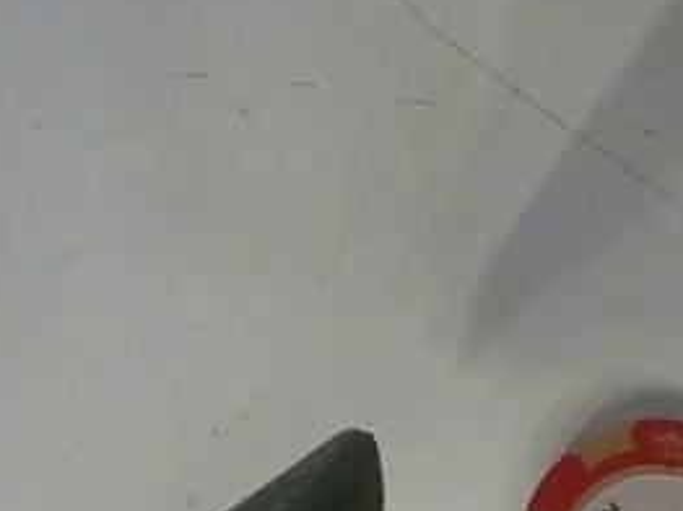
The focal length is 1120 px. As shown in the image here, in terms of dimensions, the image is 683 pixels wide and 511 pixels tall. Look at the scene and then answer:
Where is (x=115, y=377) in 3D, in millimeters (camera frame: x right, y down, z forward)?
(-34, 20, 188)

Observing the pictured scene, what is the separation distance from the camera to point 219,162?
0.171 m

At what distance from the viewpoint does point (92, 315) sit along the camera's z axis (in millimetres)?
187

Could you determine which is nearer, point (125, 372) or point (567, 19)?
point (567, 19)

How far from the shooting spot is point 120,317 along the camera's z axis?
185 millimetres

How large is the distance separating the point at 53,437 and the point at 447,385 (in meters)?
0.071

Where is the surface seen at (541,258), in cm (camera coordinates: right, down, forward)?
(2.7, 0.0, 15.1)

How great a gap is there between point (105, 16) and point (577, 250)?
7.8 cm

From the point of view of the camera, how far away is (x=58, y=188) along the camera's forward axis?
18.5cm

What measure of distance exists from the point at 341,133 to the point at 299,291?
2.5 cm

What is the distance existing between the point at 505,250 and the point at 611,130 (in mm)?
22

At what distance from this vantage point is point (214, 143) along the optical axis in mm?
171

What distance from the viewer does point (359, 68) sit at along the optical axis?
0.520 feet

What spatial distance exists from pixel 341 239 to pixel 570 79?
4.1 centimetres

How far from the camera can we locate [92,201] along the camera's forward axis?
0.599ft

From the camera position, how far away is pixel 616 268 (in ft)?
0.481

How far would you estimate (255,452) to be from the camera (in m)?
0.178

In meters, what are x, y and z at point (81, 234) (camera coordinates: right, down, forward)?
(-0.038, -0.003, 0.185)

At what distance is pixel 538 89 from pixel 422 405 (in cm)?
4.9
